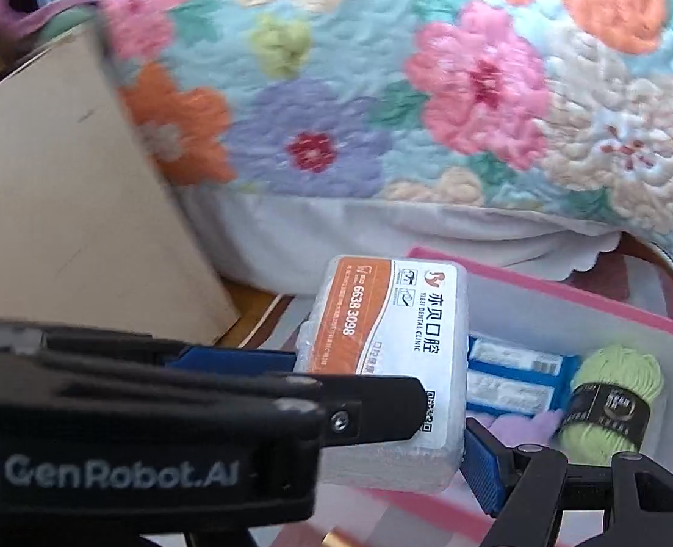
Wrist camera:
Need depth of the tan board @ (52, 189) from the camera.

31.9 cm

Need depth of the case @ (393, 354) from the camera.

13.0 cm

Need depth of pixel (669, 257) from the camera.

30.3 cm

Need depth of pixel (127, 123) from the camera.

36.1 cm

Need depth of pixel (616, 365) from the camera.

32.2 cm

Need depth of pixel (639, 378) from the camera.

30.3 cm

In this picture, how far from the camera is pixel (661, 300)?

35.2 cm

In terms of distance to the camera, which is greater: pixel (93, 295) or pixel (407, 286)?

pixel (93, 295)

